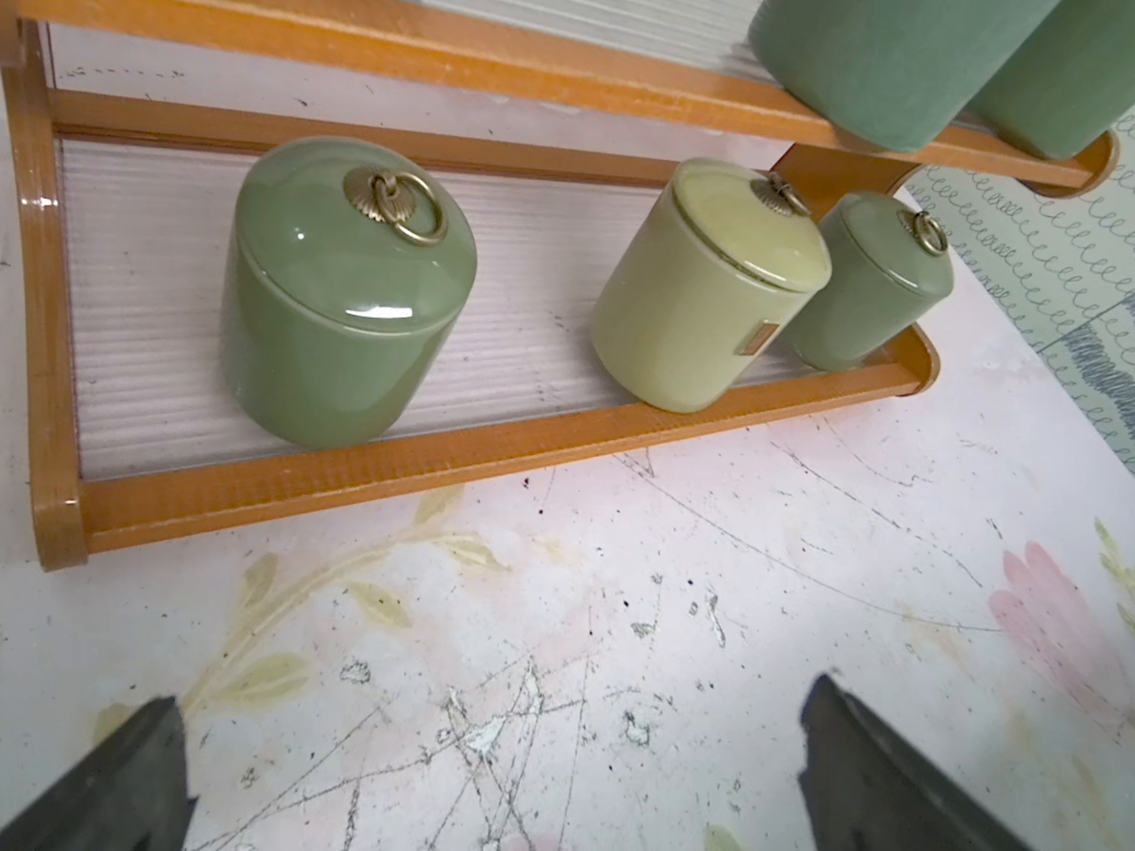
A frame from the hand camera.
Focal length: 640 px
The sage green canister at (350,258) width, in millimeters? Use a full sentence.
The sage green canister at (350,258) is roughly 68 mm across.
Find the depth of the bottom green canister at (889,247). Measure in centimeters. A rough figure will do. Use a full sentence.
Relative to the camera, the bottom green canister at (889,247) sits at a depth of 34 cm.
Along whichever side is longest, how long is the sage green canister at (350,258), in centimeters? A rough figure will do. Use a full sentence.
Judging from the image, the sage green canister at (350,258) is about 10 cm long.
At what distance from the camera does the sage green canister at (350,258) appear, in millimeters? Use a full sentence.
Seen from the camera, the sage green canister at (350,258) lies at a depth of 179 mm.
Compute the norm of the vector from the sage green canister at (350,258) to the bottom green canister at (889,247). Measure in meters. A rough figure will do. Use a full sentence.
The segment joining the sage green canister at (350,258) and the bottom green canister at (889,247) has a length of 0.30 m.
